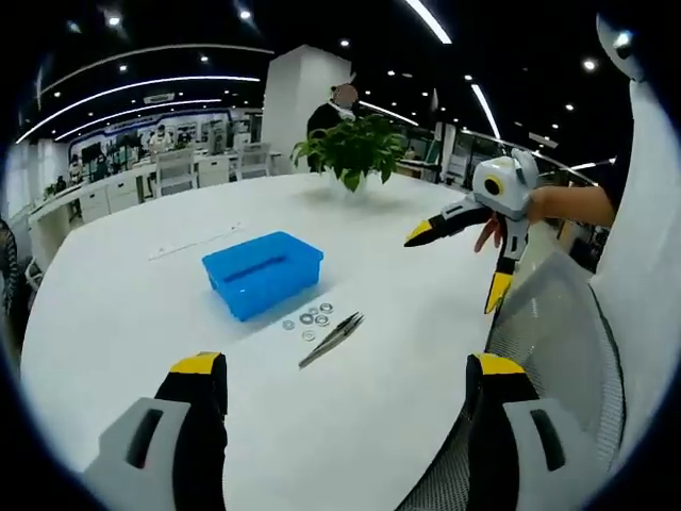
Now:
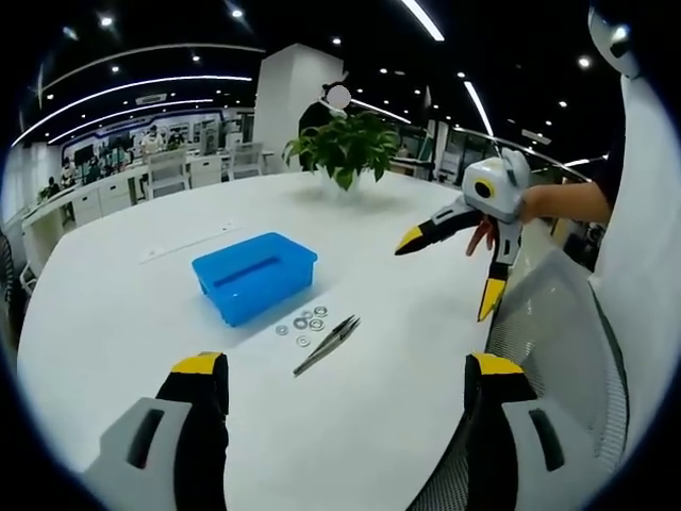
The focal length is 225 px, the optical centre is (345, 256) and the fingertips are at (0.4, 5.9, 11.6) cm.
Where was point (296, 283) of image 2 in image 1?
[303, 281]
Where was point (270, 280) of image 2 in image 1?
[278, 277]
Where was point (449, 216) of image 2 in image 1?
[458, 212]
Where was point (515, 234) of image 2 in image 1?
[522, 231]
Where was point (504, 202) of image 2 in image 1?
[513, 200]
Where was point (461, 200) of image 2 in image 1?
[470, 198]
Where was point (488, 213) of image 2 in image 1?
[497, 210]
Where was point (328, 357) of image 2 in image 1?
[332, 352]
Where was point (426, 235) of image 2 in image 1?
[435, 229]
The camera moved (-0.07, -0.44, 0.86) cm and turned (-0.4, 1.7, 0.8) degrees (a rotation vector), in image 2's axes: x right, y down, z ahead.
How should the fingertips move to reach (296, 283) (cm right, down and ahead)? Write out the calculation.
Same point in image 1: (303, 281)
Lens distortion: small
Corrected for the turn = (303, 281) rotated by (0.4, -1.7, -0.8) degrees = (296, 280)
Shift in y = 280 - 283 = -3 px, too small to triangulate
Depth ≈ 33.1 cm
Right of the camera ≈ -7.4 cm
Down from the camera ≈ 4.1 cm
Offset = (right, down, depth) - fingertips = (-7.4, 4.1, 33.1) - (0.4, 5.9, 11.6) = (-7.8, -1.8, 21.5) cm
Between the fingers? no
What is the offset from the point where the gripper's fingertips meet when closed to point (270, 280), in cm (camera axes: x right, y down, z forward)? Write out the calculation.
Same point in image 1: (278, 277)
Lens distortion: small
Corrected for the turn = (278, 277) rotated by (0.4, -1.7, -0.8) degrees = (271, 277)
Shift in y = 277 - 280 = -3 px, too small to triangulate
Depth ≈ 28.3 cm
Right of the camera ≈ -9.8 cm
Down from the camera ≈ 3.2 cm
Offset = (right, down, depth) - fingertips = (-9.8, 3.2, 28.3) - (0.4, 5.9, 11.6) = (-10.2, -2.7, 16.7) cm
Between the fingers? no
